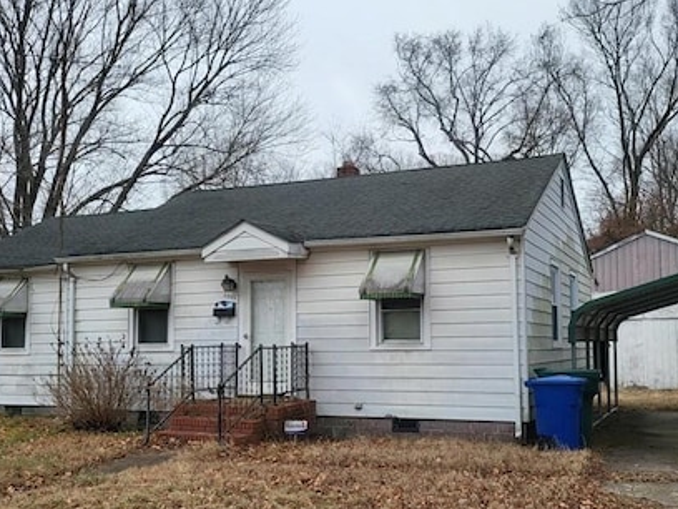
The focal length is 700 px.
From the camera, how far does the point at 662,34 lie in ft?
96.3

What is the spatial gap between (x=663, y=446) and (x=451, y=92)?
90.6ft

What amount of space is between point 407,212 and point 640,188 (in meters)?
22.8

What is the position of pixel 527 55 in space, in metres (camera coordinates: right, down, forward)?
(9.03, -9.47, 33.45)

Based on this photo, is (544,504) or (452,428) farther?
(452,428)

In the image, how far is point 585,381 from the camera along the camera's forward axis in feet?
30.4

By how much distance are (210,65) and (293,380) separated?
18994mm

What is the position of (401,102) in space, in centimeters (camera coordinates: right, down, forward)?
(320, -768, 3587)

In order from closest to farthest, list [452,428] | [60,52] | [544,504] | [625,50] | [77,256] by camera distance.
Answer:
[544,504] < [452,428] < [77,256] < [60,52] < [625,50]

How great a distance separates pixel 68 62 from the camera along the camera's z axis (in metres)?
25.1

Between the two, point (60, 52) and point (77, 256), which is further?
point (60, 52)

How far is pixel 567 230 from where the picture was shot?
45.7 feet

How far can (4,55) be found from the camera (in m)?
24.8

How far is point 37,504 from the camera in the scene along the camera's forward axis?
6653 mm

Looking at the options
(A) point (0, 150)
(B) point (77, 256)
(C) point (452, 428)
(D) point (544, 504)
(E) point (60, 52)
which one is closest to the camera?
(D) point (544, 504)

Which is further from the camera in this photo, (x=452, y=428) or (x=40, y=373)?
(x=40, y=373)

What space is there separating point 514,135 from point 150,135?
16547mm

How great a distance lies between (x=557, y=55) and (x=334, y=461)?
28913 millimetres

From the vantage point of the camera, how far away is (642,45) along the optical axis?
30.4m

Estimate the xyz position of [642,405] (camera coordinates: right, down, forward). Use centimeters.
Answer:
(695, 344, 1552)

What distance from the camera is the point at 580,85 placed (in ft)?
106

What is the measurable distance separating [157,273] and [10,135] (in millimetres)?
13047

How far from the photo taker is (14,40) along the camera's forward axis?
24.7 metres
